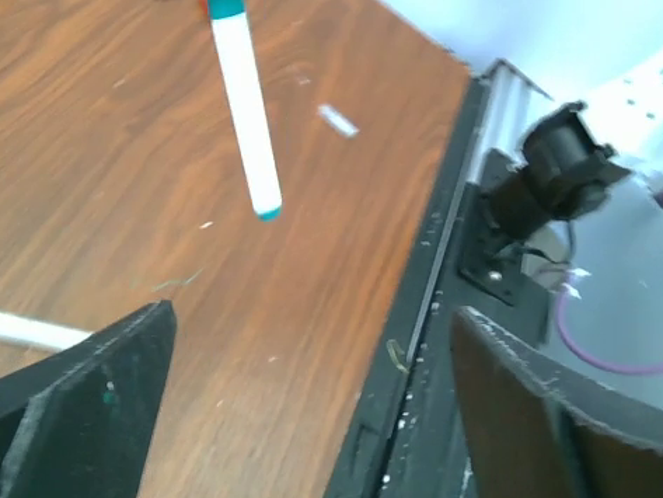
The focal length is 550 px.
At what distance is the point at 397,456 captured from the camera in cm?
39.5

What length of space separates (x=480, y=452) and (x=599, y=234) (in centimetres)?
61.6

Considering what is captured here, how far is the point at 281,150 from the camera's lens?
0.482 metres

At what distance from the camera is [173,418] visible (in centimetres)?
33.6

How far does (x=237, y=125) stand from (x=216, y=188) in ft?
0.750

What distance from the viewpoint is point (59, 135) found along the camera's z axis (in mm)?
388

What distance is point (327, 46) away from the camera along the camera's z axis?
587 mm

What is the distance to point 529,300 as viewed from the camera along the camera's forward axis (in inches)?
21.10

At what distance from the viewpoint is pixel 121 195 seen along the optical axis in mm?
389

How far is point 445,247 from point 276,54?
0.837 feet

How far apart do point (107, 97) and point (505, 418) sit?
409mm

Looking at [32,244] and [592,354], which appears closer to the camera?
[32,244]

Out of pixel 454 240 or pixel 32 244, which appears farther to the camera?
pixel 454 240

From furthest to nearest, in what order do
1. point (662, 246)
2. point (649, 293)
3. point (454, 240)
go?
point (662, 246) → point (649, 293) → point (454, 240)

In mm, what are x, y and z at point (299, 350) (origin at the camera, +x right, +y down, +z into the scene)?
(-23, 73, 400)

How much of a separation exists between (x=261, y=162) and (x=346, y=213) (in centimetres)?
26.9

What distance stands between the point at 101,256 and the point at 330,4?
0.423m

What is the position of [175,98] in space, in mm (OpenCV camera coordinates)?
(-130, -126, 454)

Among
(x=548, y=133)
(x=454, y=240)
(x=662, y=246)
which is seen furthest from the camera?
(x=662, y=246)

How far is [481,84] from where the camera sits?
727mm

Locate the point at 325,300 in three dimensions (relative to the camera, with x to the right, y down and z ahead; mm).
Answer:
(-4, 40, 430)

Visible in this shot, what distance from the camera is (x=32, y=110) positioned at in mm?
387

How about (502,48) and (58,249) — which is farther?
(502,48)
